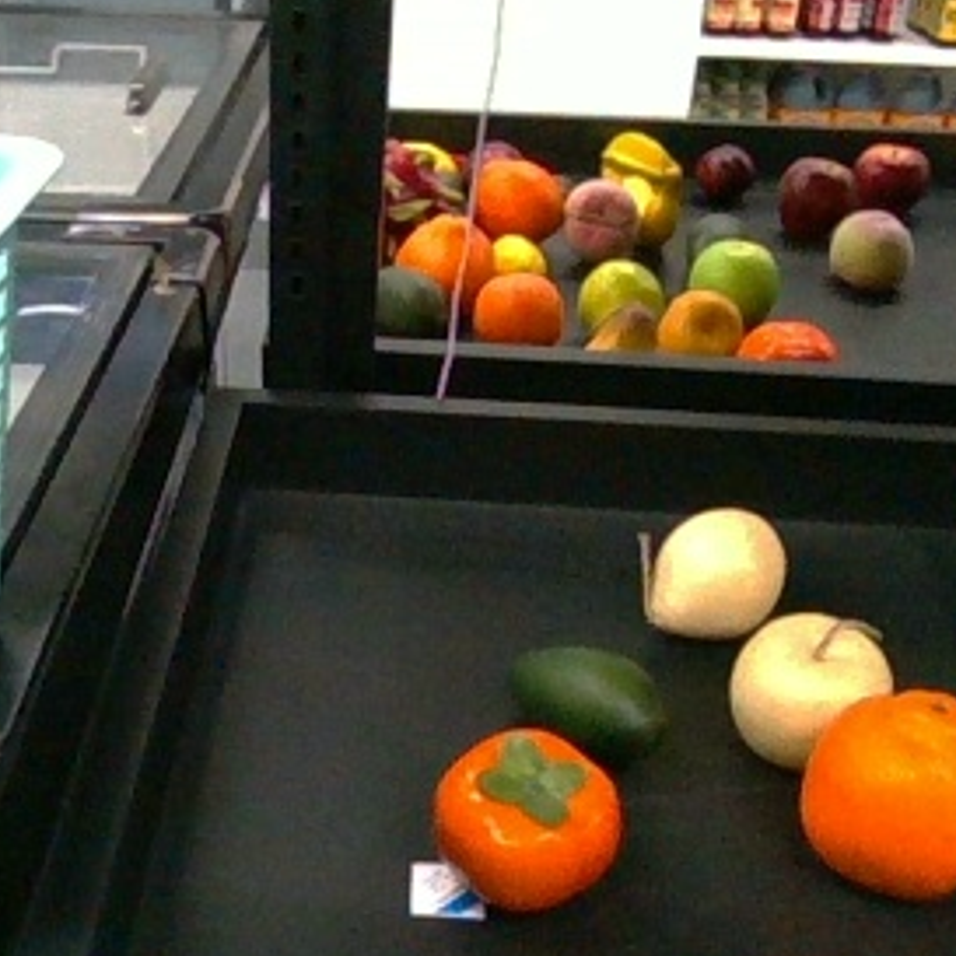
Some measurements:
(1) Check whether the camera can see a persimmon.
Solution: yes
